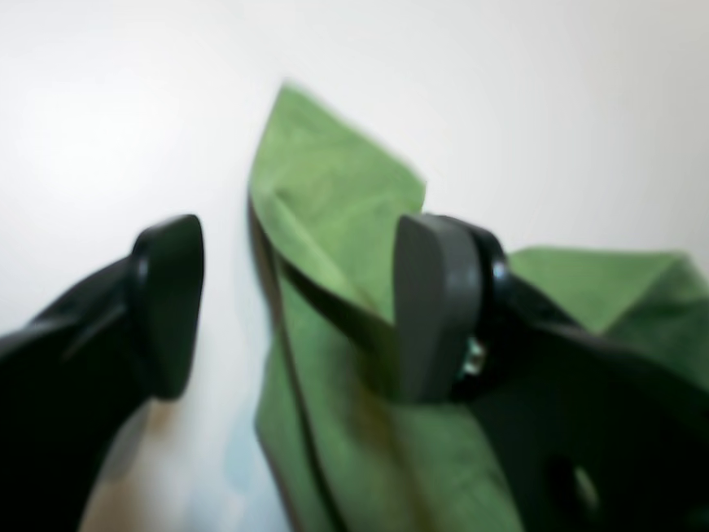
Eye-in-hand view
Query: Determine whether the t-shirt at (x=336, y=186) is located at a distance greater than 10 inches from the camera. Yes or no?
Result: no
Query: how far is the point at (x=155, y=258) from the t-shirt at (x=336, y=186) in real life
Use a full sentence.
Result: The 3D distance between the t-shirt at (x=336, y=186) and the point at (x=155, y=258) comes to 4 inches.
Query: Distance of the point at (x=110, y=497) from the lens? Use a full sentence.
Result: In camera coordinates, the point at (x=110, y=497) has a depth of 6 inches.
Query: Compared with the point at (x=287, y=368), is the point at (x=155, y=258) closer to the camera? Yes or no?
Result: yes
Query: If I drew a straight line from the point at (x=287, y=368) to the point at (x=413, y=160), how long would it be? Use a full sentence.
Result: A straight line from the point at (x=287, y=368) to the point at (x=413, y=160) would be 5 inches long.
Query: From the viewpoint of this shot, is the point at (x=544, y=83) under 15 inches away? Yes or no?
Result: yes
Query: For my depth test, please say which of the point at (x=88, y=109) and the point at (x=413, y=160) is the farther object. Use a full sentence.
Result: Out of the point at (x=88, y=109) and the point at (x=413, y=160), the one further from the camera is the point at (x=413, y=160).
